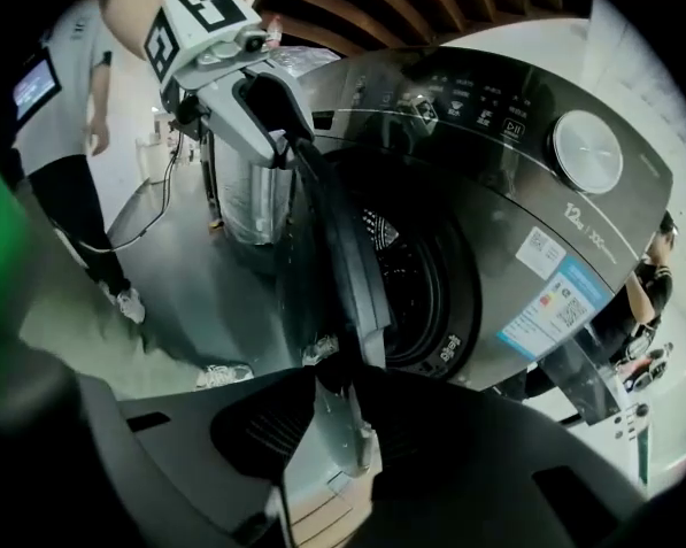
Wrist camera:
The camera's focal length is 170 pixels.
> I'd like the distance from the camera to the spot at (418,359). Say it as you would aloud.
twenty-six centimetres
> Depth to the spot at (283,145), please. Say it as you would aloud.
fourteen centimetres
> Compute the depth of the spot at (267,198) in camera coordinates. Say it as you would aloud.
sixty-three centimetres
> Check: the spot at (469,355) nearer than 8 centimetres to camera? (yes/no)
no
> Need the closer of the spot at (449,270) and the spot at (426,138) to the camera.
the spot at (426,138)
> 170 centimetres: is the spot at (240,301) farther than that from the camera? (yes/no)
no
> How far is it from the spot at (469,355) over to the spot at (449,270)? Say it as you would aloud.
twelve centimetres
